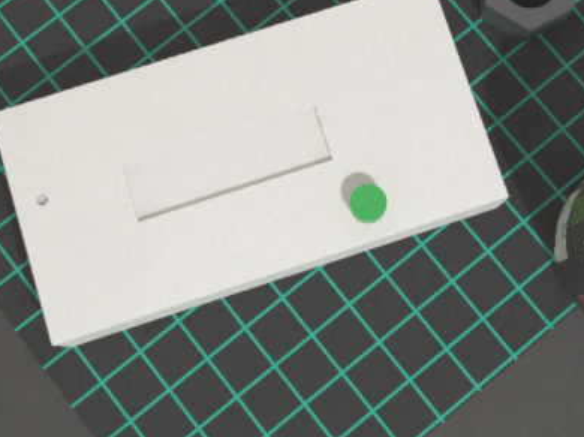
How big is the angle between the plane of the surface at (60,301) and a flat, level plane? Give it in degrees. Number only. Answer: 0
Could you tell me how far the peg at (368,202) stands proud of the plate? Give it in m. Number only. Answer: 0.01
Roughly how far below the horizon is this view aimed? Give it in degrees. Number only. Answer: 83
